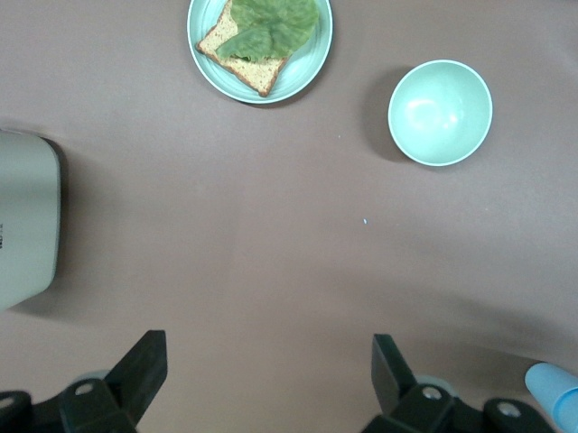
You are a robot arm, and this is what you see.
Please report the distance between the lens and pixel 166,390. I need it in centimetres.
~58.8 cm
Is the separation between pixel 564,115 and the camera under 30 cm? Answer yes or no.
No
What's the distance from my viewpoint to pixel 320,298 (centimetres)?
~55.5 cm
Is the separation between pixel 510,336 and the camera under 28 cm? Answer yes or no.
No
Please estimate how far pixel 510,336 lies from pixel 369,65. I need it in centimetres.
~47.6 cm
